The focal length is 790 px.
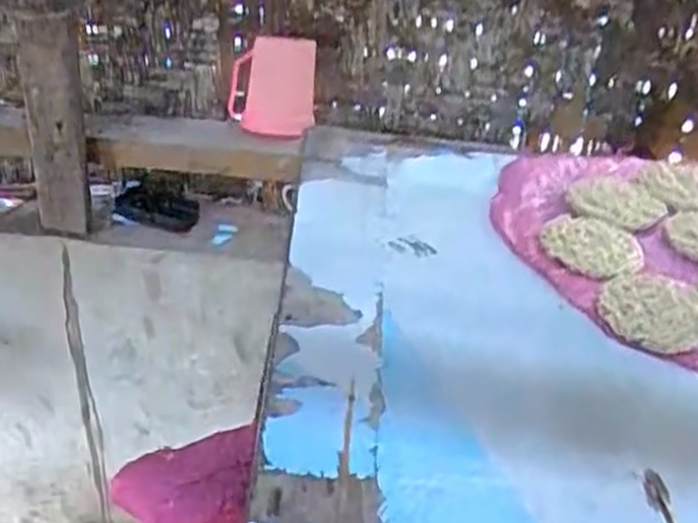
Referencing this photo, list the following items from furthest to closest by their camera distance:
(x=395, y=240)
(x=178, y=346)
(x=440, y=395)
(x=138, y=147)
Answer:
(x=178, y=346) → (x=138, y=147) → (x=395, y=240) → (x=440, y=395)

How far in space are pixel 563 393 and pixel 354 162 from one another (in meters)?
0.302

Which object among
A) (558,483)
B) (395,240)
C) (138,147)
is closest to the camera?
(558,483)

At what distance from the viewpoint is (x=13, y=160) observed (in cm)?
98.8

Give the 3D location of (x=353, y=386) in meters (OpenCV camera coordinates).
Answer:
(0.002, 0.079, 0.505)

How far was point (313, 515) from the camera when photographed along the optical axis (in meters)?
0.421

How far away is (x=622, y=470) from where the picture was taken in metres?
0.485

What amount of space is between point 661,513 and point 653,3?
2.223 feet

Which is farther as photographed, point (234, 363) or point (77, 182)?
point (234, 363)

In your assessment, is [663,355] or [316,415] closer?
[316,415]

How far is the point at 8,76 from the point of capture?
998 mm

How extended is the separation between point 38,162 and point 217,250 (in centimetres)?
25.3

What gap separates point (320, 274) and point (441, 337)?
9.9cm

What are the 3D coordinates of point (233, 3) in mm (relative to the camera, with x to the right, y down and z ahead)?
(-143, -317, 979)

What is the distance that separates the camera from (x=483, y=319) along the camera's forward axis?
1.962ft

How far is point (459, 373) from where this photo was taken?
540 mm

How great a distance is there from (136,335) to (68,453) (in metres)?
0.296

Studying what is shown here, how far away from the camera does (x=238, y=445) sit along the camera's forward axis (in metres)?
0.733

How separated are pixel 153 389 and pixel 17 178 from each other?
1.168ft

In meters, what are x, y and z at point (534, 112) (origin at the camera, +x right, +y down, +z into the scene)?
(0.223, -0.181, 1.019)

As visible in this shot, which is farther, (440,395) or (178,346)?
(178,346)

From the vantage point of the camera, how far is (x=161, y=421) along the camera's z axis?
1166 mm

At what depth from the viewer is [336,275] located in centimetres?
59.3
